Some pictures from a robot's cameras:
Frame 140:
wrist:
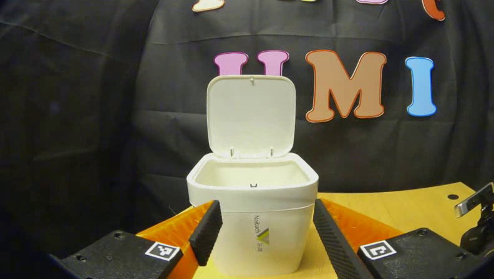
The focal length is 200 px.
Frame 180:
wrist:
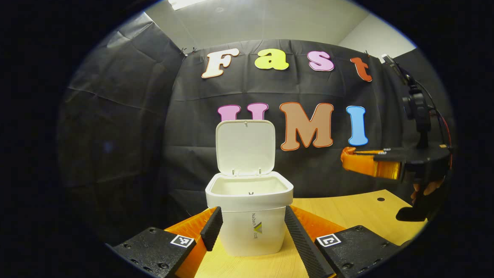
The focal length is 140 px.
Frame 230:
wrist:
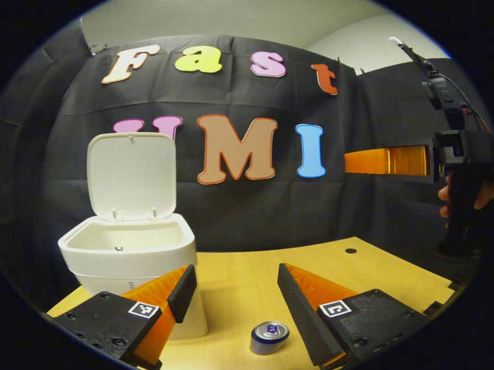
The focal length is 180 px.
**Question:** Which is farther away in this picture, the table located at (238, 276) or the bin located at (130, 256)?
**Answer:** table

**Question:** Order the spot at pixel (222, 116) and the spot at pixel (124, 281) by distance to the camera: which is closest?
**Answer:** spot at pixel (124, 281)

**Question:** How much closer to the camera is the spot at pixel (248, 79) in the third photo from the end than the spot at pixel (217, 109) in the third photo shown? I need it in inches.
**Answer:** 9.7

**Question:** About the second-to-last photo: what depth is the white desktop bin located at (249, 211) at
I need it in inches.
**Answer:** 8.9

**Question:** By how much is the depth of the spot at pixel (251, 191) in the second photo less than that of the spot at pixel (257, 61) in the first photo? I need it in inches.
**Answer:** 10.6

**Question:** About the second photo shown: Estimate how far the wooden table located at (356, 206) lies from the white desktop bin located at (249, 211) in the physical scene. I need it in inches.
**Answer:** 24.7

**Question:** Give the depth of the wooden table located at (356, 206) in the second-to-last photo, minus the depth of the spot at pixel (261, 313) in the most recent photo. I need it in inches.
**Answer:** 4.2

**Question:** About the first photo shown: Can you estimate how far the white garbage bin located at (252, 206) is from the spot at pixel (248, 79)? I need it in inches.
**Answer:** 10.7

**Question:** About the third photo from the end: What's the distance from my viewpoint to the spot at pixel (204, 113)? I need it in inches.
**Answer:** 31.6

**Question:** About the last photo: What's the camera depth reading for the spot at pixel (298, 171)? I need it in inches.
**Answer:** 29.2

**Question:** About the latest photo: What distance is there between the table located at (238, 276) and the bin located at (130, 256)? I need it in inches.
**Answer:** 17.3

